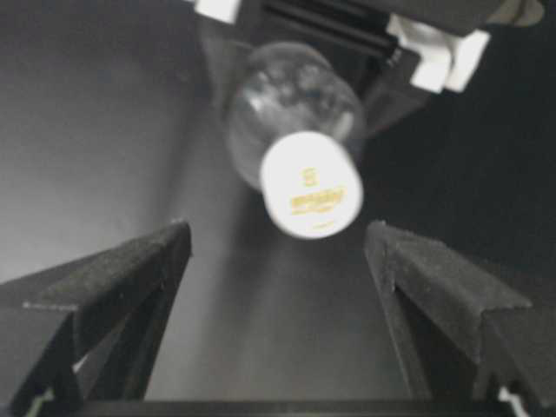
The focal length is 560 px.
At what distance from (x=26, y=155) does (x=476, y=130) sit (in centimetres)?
29.4

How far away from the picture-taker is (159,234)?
136 mm

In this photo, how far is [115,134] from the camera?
1.190ft

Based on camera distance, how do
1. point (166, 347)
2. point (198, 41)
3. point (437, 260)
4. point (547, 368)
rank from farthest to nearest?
point (166, 347) → point (198, 41) → point (437, 260) → point (547, 368)

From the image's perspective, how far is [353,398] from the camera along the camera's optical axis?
43.5 centimetres

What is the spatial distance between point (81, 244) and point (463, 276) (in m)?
0.329

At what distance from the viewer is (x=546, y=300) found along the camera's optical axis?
0.090 m

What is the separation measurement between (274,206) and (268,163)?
1.5 centimetres

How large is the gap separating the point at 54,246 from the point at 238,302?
0.436 ft

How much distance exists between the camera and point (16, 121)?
358 millimetres

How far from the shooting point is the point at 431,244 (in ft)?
0.414

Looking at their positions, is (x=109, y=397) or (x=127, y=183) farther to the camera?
(x=127, y=183)

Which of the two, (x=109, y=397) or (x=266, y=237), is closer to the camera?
(x=109, y=397)

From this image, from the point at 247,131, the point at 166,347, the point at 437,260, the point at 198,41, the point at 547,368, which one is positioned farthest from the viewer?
the point at 166,347

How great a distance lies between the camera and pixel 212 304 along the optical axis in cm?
40.5

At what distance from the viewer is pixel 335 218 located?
7.67 inches

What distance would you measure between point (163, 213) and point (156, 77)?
8.9cm

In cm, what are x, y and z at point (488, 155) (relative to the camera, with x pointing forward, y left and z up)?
(37.7, -14.3, 4.1)

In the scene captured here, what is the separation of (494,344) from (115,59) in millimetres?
317

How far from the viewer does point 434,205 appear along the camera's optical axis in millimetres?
388

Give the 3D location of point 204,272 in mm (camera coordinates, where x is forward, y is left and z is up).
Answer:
(396, 49, -39)

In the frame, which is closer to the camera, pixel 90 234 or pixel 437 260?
pixel 437 260

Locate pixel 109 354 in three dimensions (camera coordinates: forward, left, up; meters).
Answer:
(0.122, 0.036, -0.030)
